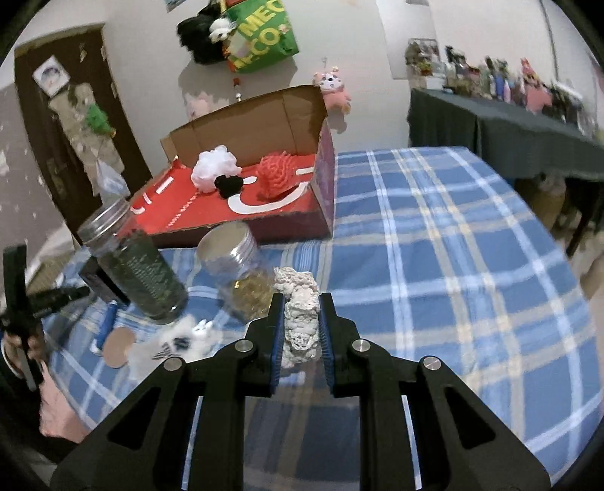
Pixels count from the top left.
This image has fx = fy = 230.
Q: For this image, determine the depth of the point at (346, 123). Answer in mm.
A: Roughly 1139 millimetres
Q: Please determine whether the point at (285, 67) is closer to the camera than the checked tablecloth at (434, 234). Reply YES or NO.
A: NO
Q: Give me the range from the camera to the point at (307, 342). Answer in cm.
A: Roughly 10.9 centimetres
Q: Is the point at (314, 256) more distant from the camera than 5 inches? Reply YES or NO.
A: YES
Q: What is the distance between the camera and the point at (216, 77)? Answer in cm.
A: Roughly 102.8 centimetres
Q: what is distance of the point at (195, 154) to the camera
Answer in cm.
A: Roughly 47.1 centimetres
